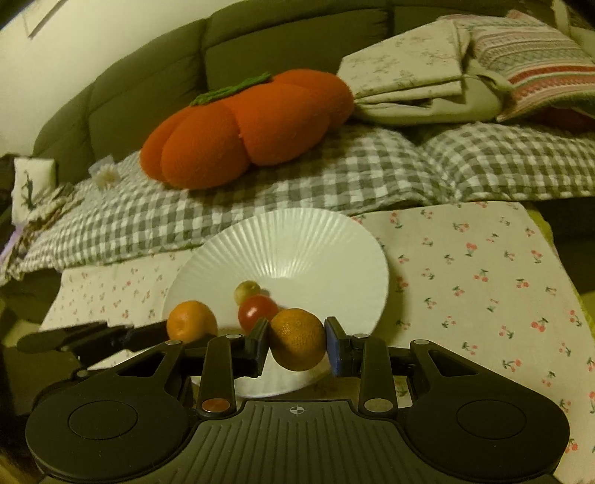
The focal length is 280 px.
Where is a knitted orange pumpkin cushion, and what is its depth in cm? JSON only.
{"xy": [245, 130], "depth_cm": 31.5}
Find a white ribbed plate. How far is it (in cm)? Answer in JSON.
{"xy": [297, 246], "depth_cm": 29.6}
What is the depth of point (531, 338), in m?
0.16
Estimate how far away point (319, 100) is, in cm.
32.2
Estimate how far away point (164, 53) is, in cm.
68.7
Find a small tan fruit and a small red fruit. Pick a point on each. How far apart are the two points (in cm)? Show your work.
Small tan fruit: pixel (247, 290), depth ~ 26.1 cm
Small red fruit: pixel (257, 310), depth ~ 23.0 cm
Offset across the image ~ 1.9 cm
Depth offset = 26.1 - 23.0 = 3.1 cm
Straight-line distance = sqrt(offset across the image**2 + depth offset**2) = sqrt(1.9**2 + 3.1**2) = 3.6 cm
